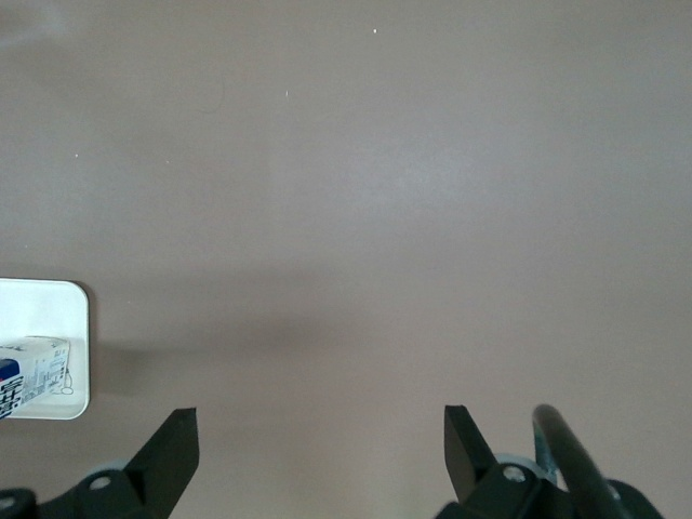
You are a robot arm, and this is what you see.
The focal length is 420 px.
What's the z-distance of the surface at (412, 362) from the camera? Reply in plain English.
It's about 65.6 centimetres away.

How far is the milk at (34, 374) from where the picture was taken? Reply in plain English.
Its depth is about 56.1 centimetres.

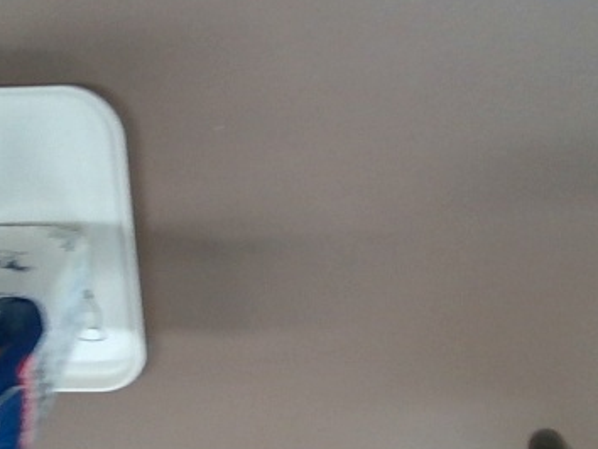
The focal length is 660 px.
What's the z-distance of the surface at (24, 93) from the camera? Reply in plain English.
It's about 37.7 centimetres away.

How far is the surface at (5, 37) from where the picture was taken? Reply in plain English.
Its depth is about 37.2 centimetres.

